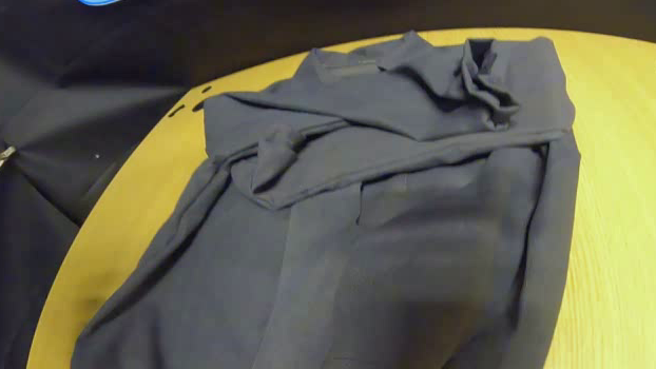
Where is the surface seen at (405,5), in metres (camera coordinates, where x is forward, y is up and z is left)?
(0.505, 0.362, -0.115)

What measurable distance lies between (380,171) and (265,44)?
49.9 cm

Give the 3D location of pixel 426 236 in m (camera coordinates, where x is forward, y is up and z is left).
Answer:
(0.212, -0.038, -0.064)

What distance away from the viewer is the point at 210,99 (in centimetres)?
48.6

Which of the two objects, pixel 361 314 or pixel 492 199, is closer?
pixel 361 314

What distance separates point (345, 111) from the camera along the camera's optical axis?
1.210 ft

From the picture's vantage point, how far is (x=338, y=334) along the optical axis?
0.186m

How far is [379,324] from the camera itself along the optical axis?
0.579 feet

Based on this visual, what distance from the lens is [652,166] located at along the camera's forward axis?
19.7 centimetres

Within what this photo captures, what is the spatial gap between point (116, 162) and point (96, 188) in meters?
0.105

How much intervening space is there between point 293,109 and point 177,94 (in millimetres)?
528

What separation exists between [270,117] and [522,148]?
0.293 m

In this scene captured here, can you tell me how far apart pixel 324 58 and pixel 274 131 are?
0.836 feet

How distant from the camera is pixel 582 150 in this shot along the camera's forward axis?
0.239m

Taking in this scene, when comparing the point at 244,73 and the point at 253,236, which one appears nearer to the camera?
the point at 253,236

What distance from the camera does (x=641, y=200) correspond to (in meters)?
0.180

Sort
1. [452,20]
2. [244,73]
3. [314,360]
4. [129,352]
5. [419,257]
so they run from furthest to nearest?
1. [244,73]
2. [452,20]
3. [129,352]
4. [419,257]
5. [314,360]

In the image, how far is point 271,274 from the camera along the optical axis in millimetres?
252

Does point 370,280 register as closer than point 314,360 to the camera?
No

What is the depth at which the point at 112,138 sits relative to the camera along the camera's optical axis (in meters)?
0.778

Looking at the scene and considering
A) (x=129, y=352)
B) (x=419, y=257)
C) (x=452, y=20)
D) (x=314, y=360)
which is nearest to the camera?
(x=314, y=360)

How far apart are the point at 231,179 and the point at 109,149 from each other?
0.673 m

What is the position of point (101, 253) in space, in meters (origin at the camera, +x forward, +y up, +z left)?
(0.410, -0.091, 0.339)
